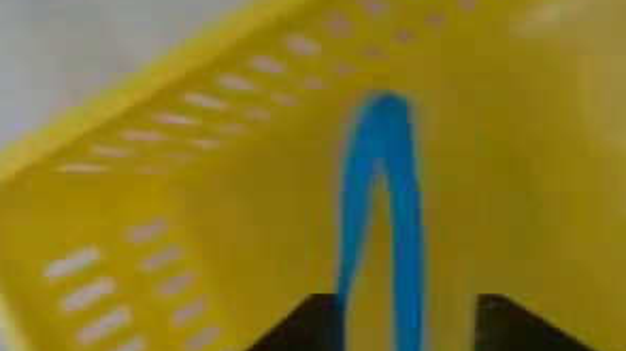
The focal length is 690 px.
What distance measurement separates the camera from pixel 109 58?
0.18 meters

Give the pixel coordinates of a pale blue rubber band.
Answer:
[382, 277]

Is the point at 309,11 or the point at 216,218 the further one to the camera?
the point at 216,218

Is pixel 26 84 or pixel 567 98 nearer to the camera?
pixel 567 98

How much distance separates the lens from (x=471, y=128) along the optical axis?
0.500ft

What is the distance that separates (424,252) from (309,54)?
5.7cm

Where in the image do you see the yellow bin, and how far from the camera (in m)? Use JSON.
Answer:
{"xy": [190, 181], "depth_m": 0.168}

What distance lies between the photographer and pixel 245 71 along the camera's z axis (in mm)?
119

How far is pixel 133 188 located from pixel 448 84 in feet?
0.24

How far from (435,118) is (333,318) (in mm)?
72

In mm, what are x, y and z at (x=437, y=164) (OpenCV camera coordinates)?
(28, -2, 155)

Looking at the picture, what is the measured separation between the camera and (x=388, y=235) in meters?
0.16

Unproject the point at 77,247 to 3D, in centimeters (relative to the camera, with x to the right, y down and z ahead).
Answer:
(-4.7, 1.5, 14.1)

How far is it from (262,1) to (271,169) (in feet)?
0.22

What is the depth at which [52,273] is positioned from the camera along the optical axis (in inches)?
5.26

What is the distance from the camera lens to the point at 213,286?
16.9cm

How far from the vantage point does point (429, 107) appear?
0.506 feet

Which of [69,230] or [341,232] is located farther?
[341,232]

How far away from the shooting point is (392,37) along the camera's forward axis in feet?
0.46
